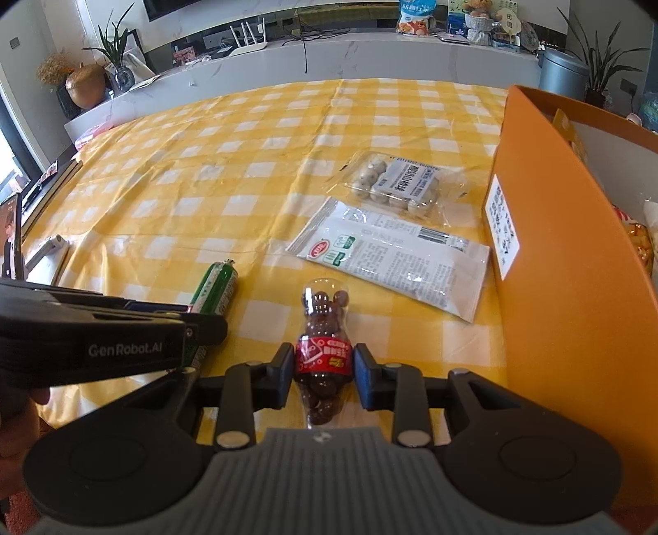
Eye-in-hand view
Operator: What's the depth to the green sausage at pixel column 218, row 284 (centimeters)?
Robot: ~19.1 cm
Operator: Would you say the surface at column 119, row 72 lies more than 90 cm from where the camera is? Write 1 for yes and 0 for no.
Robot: 1
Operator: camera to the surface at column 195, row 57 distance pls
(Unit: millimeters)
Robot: ~1406 mm
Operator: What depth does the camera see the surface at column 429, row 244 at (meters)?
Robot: ~0.197 m
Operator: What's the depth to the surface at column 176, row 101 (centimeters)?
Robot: ~142.3 cm
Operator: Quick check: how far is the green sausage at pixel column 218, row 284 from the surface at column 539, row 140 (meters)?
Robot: ~0.202 m
